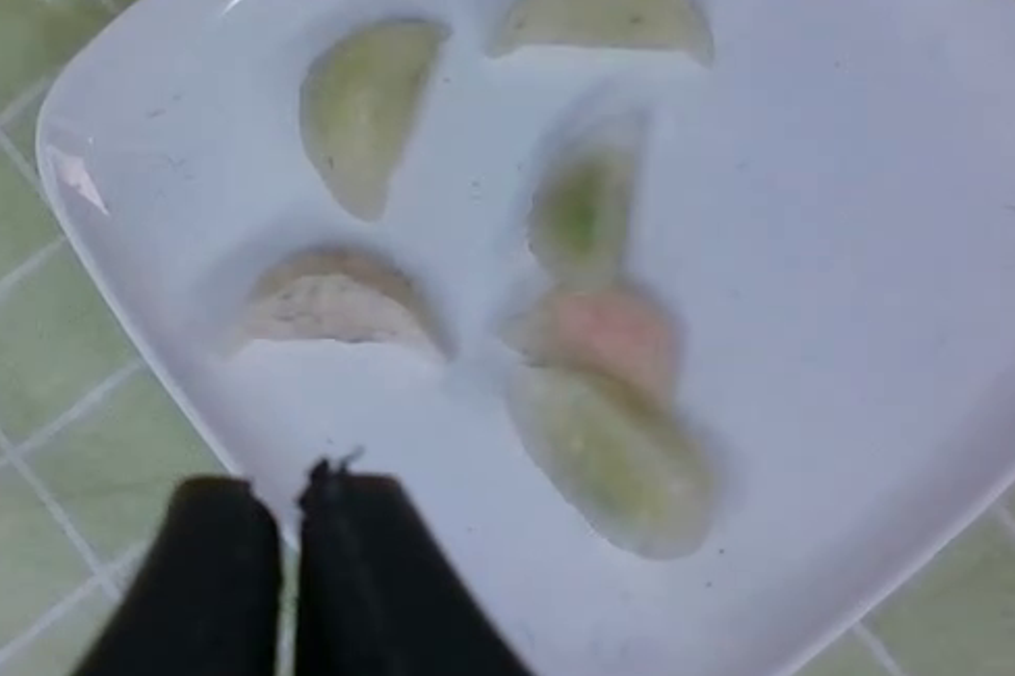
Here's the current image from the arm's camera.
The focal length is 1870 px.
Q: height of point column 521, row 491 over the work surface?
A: Measured up from the work surface, point column 521, row 491 is at 0 centimeters.
